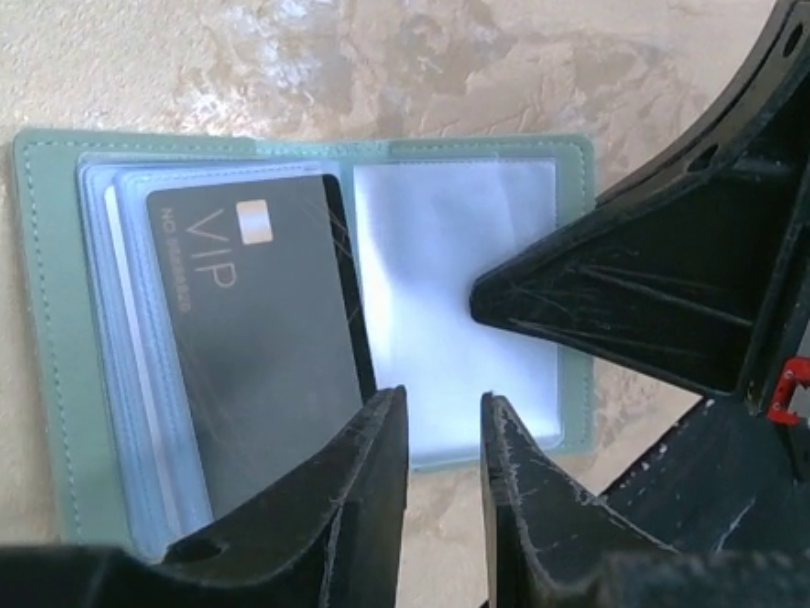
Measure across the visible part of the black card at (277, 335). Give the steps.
Actual size ≈ 5.0 cm
Edge pixels: (178, 355), (361, 319)
Apparent size = √((361 - 178)² + (355 - 319)²) = 187 px
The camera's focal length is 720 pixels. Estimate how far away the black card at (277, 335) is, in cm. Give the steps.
Distance from the camera = focal length · actual size / apparent size = 720 · 5.0 / 187 = 19.3 cm
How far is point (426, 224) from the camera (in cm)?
21.2
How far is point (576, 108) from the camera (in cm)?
28.7
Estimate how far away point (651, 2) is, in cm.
32.0
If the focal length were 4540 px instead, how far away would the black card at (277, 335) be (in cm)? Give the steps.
Distance from the camera = focal length · actual size / apparent size = 4540 · 5.0 / 187 = 121.4 cm
